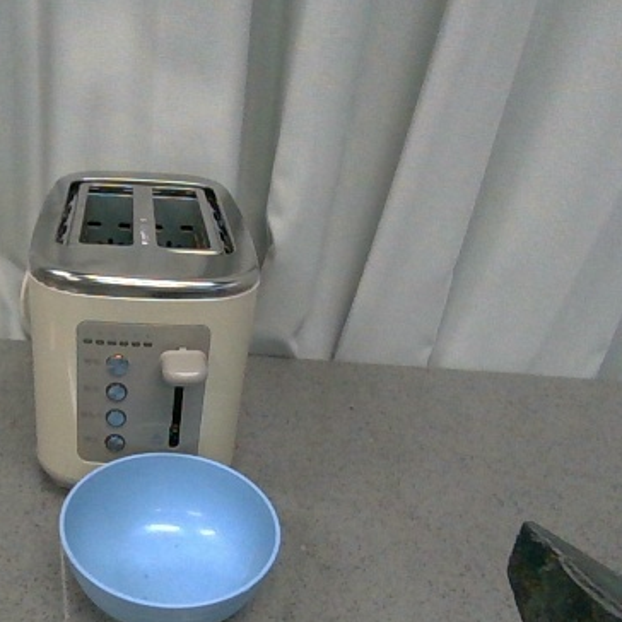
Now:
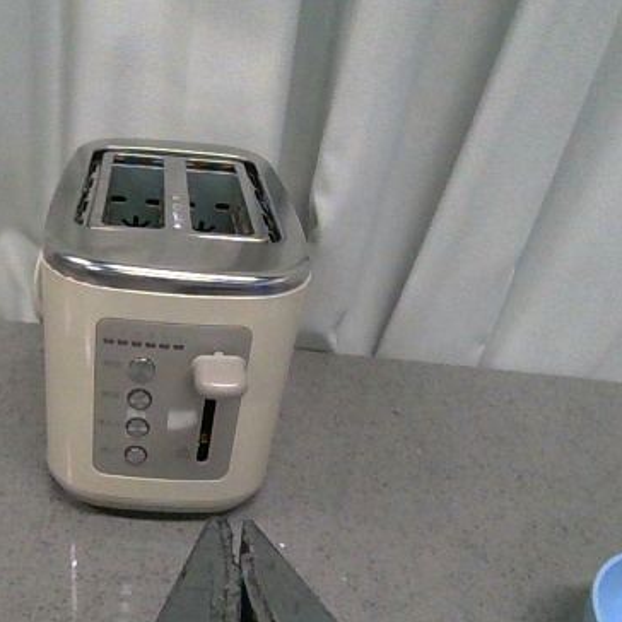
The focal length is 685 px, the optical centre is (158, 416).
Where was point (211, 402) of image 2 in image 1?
[178, 390]
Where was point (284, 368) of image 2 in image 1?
[241, 362]
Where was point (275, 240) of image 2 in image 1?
[229, 251]
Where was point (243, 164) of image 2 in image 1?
[203, 190]
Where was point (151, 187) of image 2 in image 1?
[122, 212]
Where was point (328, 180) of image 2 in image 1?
[280, 203]
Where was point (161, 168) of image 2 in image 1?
[131, 195]
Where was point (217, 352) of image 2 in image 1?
[182, 348]
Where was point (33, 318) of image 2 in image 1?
[20, 335]
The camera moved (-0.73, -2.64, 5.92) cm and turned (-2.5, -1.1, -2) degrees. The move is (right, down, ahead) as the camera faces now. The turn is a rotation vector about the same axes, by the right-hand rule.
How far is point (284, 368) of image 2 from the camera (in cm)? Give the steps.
Match in image 1: (241, 362)
Lens distortion: small
Without the rotation = (241, 362) rotated by (2.5, 1.1, 2) degrees = (257, 335)
Shift in y = 335 - 368 = -33 px
Pixels from centre = 335 - 416 = -81 px
Depth = (focal length × move down - pixels from centre × move ahead) / shift = (685 × (-2.64) - (-81) × 5.92) / (-33) = (-1808.4 - (-479.52)) / (-33) = -1328.88 / (-33) = 40.3 cm
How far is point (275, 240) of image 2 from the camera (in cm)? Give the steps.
Match in image 1: (229, 251)
Lens distortion: small
Without the rotation = (229, 251) rotated by (2.5, 1.1, 2) degrees = (250, 221)
Shift in x = 250 - 275 = -25 px
Pixels from centre = 250 - 158 = 92 px
Depth = (focal length × move right - pixels from centre × move ahead) / shift = (685 × (-0.73) - 92 × 5.92) / (-25) = (-500.05 - 544.64) / (-25) = -1044.69 / (-25) = 41.8 cm
